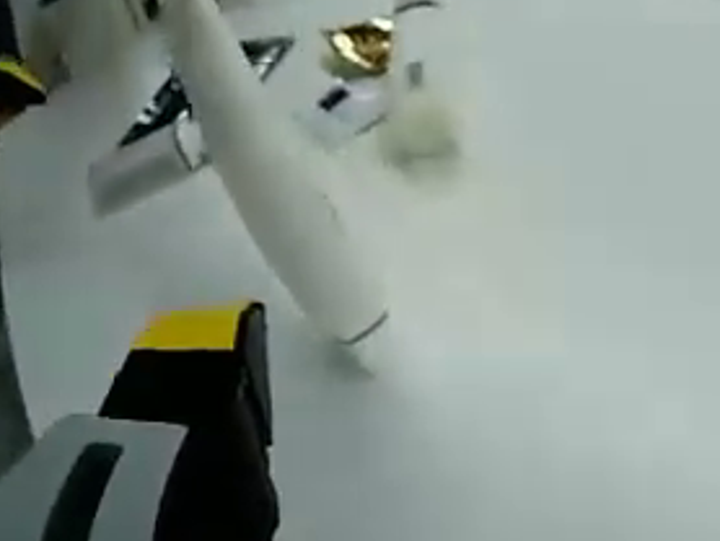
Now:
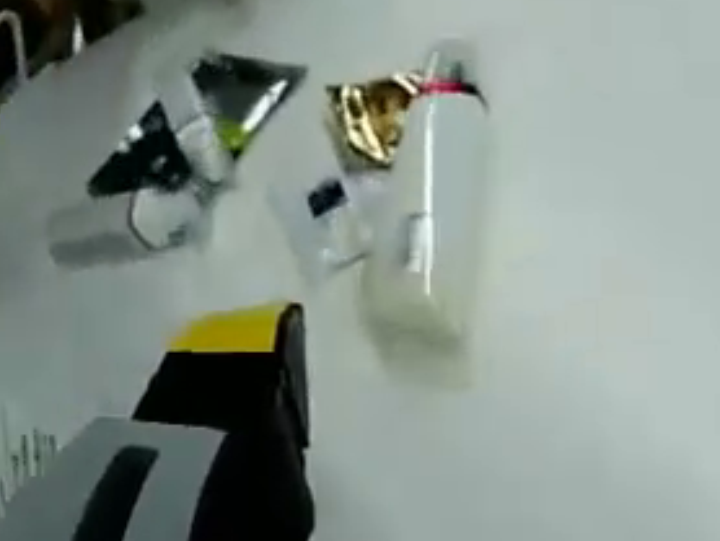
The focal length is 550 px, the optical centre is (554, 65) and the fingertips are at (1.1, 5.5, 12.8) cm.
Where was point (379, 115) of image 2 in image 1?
[364, 44]
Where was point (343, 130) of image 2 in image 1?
[338, 59]
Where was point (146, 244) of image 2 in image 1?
[187, 163]
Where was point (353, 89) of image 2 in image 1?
[340, 33]
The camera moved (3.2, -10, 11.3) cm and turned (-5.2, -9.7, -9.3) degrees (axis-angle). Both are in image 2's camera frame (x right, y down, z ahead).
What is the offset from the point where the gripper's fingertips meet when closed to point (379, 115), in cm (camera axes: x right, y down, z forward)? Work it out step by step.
Match in image 1: (364, 44)
Lens distortion: small
With the camera's turn undone = (364, 44) rotated by (5.2, 9.7, 9.3) degrees = (471, -26)
Shift in y = -26 - 115 = -141 px
Pixels from centre = -26 - 65 = -91 px
Depth = (focal length * move down - pixels from centre * move ahead) / shift = (550 * (-10) - (-91) * 11.3) / (-141) = (-5500 - (-1028.3)) / (-141) = -4471.7 / (-141) = 31.7 cm
Right of the camera: about -10.5 cm
Down from the camera: about 3.0 cm
From the fingertips = (right, down, depth) - fingertips = (-10.5, 3.0, 31.7) - (1.1, 5.5, 12.8) = (-11.6, -2.5, 18.9) cm
Would the fingertips close on that exact spot? no
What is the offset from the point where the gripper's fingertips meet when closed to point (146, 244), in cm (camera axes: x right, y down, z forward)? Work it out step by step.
Match in image 1: (187, 163)
Lens distortion: too large to triangulate
Estimated depth: about 23.6 cm
Right of the camera: about -23.2 cm
Down from the camera: about 10.2 cm
From the fingertips = (right, down, depth) - fingertips = (-23.2, 10.2, 23.6) - (1.1, 5.5, 12.8) = (-24.3, 4.7, 10.8) cm
Would the fingertips close on that exact spot? no
